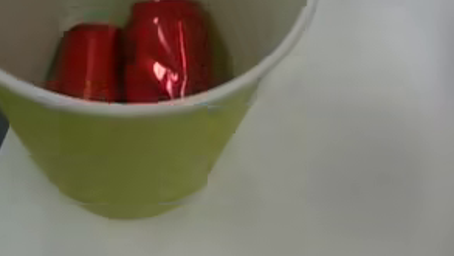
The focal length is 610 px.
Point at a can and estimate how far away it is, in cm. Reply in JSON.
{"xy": [161, 47], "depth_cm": 43.3}
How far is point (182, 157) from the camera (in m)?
0.36
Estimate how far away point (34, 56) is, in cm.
48.1
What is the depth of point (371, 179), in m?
0.56
